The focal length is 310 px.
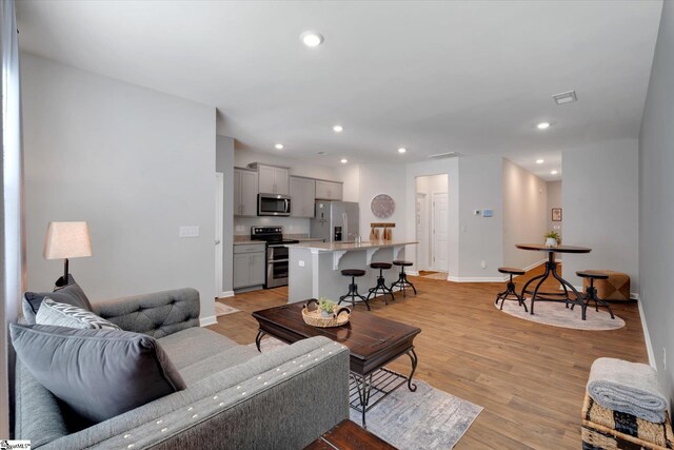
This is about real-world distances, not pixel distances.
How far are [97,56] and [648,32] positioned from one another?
4.35 metres

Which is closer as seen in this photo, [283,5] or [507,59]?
[283,5]

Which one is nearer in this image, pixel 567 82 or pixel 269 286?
pixel 567 82

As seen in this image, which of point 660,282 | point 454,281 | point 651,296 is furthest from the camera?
point 454,281

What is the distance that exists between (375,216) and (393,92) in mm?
4513

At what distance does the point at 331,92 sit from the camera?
340 cm

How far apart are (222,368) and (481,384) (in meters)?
1.98

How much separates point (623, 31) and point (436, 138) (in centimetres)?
298

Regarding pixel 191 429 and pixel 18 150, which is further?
pixel 18 150

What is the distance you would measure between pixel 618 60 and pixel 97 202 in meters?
4.86

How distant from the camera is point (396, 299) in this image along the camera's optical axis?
520 cm

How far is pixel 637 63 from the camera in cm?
276

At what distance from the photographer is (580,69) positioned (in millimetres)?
2848

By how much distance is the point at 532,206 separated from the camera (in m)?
8.69

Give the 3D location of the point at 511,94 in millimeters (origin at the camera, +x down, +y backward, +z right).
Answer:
(-1416, -3410, 1889)

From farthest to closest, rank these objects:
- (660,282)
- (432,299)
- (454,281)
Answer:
(454,281)
(432,299)
(660,282)

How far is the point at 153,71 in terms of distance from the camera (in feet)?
9.61

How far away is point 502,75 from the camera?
9.77 feet

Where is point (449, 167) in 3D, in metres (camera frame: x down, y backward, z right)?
(-1.28, -6.95, 2.48)

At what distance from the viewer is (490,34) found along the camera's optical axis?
7.68 ft

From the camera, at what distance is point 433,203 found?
842cm

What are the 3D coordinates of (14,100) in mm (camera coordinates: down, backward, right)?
(-795, -2014, -2066)

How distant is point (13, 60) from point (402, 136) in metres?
4.45
